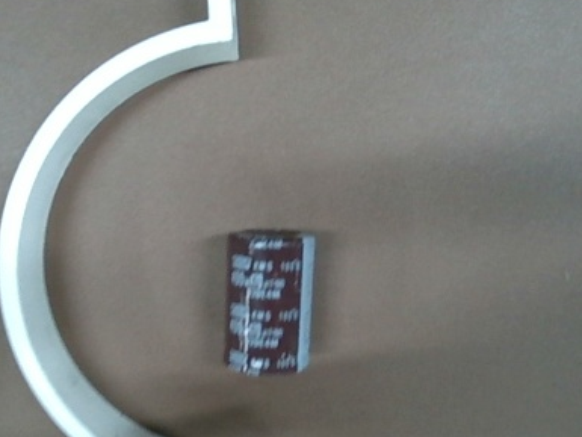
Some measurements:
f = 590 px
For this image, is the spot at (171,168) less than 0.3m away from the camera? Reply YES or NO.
YES
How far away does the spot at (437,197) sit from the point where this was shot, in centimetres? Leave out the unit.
22
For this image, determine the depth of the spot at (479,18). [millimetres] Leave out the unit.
214
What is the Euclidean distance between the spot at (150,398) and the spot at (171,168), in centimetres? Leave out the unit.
9
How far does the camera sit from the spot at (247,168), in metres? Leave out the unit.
0.21
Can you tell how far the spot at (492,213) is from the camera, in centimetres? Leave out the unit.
22
